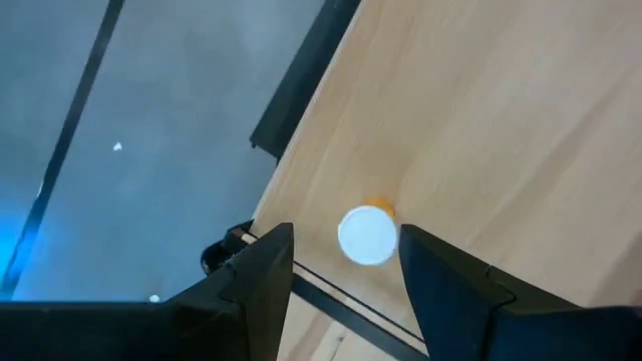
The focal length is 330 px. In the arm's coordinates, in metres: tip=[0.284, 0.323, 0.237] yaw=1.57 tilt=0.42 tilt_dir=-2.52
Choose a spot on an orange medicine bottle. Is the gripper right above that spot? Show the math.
Orange medicine bottle: at (367, 236)
Going straight down, the gripper lands at: (371, 219)
Error right in the picture ≈ -0.003 m
Error up in the picture ≈ -0.009 m
Picture right, in the arm's axes = (cos(yaw), sin(yaw)) = (cos(1.57), sin(1.57)) = (0.001, 1.000)
Picture up, in the arm's axes = (-sin(yaw), cos(yaw)) = (-1.000, 0.001)
Move = error right × picture right + error up × picture up = -0.003 × (0.001, 1.000) + (-0.009) × (-1.000, 0.001) = (0.009, -0.003) m
New position = tip + move = (0.284, 0.323) + (0.009, -0.003) = (0.293, 0.320) m
Distance to move = √(0.009² + (-0.003)²) = 0.009 m
Lined up (within 0.02 m)? 0.009 < 0.02, so yes
